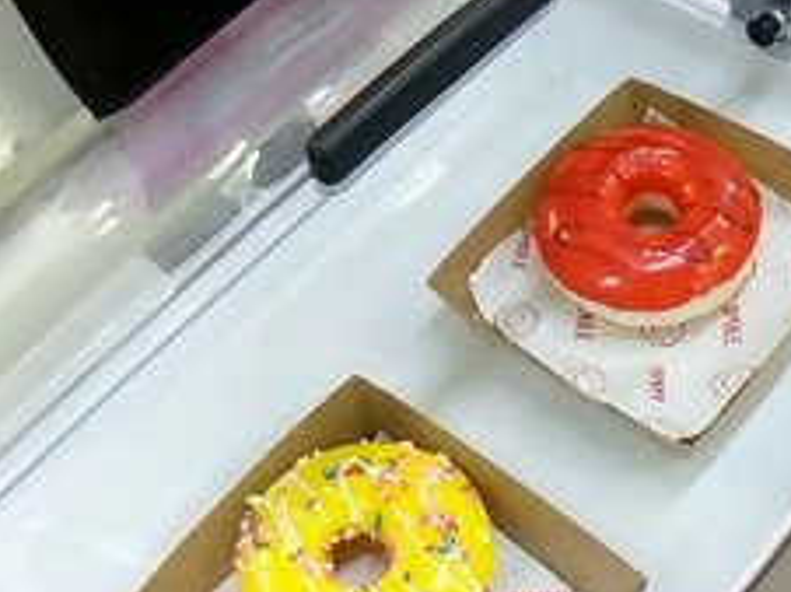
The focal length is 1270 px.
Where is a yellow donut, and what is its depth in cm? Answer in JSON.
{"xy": [390, 499], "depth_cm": 44.4}
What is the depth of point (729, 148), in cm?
54.9
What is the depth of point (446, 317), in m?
0.528
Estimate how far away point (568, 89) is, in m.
0.596
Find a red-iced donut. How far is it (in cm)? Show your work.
Location: (645, 218)
Endpoints: (537, 225), (761, 225)
Span in the image = 761 - 537 = 224 px
Physical span ≈ 9.1 cm
Depth = focal length · physical span / span in the image = 1270 · 9.1 / 224 = 51.6 cm
